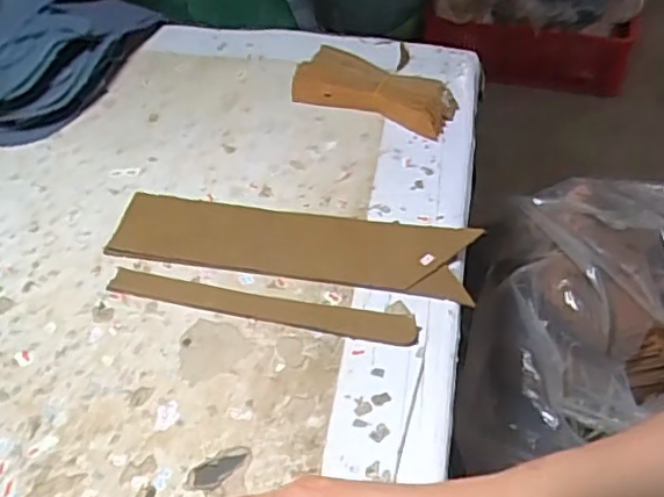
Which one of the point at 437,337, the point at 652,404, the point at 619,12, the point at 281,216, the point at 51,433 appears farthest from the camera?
the point at 619,12

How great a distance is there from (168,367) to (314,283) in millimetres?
102

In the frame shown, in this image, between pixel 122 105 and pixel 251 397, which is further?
pixel 122 105

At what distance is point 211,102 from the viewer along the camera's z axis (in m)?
0.551

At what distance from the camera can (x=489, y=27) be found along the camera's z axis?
199.3 centimetres

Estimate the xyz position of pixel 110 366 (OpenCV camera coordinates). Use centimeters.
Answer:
(-12.7, 6.8, 39.1)

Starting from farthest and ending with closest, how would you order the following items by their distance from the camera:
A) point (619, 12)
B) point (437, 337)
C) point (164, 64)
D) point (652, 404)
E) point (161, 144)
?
point (619, 12), point (652, 404), point (164, 64), point (161, 144), point (437, 337)

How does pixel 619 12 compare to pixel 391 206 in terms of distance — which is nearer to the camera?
pixel 391 206

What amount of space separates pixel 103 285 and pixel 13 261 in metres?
0.070

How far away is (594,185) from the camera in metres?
0.764

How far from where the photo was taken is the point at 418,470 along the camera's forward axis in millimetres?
345

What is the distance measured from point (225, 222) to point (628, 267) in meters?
0.426

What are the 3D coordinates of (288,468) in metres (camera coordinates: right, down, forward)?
(-0.022, 0.112, 0.348)

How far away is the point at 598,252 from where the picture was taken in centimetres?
68.0

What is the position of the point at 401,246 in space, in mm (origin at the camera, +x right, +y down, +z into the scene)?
(44, -1, 438)

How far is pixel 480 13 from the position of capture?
1.947 m

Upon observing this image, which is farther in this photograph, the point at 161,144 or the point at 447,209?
the point at 161,144

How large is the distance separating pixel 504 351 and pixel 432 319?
0.255 meters

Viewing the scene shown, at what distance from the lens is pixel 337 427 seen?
0.360 metres

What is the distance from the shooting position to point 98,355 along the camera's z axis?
396 mm

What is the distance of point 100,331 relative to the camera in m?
0.409

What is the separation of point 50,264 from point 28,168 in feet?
0.349

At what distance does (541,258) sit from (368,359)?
0.362 m
